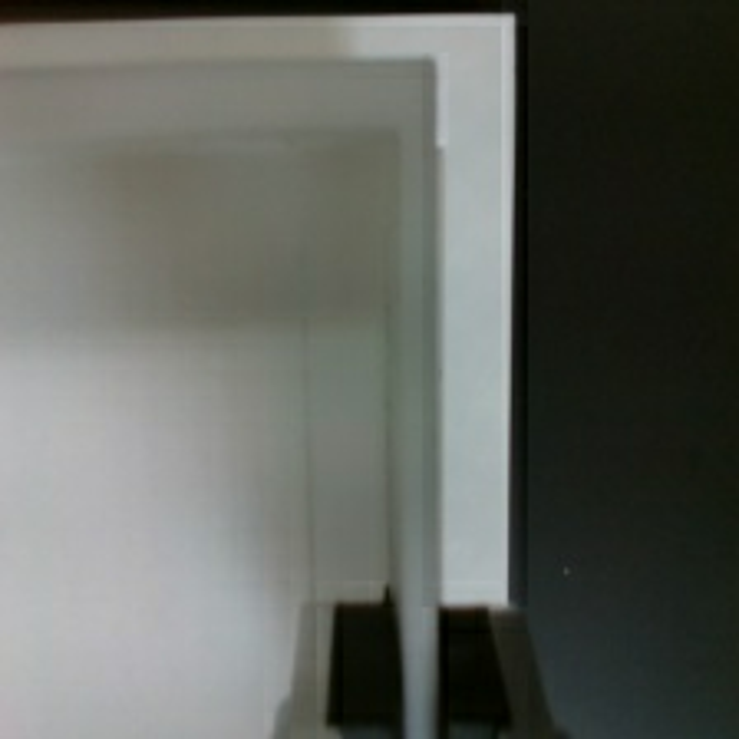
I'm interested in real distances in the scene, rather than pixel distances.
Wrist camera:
The straight-line distance between pixel x=687, y=618 and pixel x=621, y=377 is 0.060 m.
A string stretched from pixel x=542, y=585 to pixel x=146, y=44 would measure 0.161 m.
Of pixel x=687, y=618 and pixel x=146, y=44, the shallower in depth is pixel x=146, y=44.
From where the picture was taken, pixel x=542, y=585 is about 0.192 m away.
The camera sees pixel x=621, y=377 at a depth of 0.186 m.
The straight-line distance between pixel x=641, y=628 and pixel x=509, y=212 is 0.111 m.
The distance from the camera to pixel x=641, y=628 is 0.196 m.
